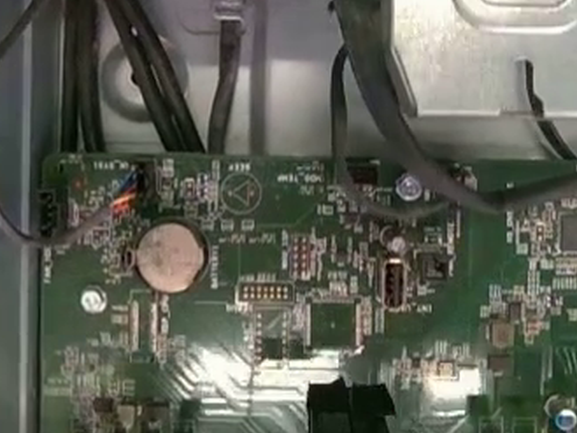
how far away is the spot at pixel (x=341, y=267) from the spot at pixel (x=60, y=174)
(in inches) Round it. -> Around 4 in.
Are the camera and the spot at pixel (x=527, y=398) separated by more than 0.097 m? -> Yes
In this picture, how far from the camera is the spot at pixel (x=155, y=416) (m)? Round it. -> 0.22 m from the camera.
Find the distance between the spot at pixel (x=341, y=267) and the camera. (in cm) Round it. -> About 22 cm from the camera.
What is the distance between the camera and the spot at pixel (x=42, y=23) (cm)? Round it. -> Approximately 21 cm.
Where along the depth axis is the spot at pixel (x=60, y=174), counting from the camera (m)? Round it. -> Maybe 0.21 m.
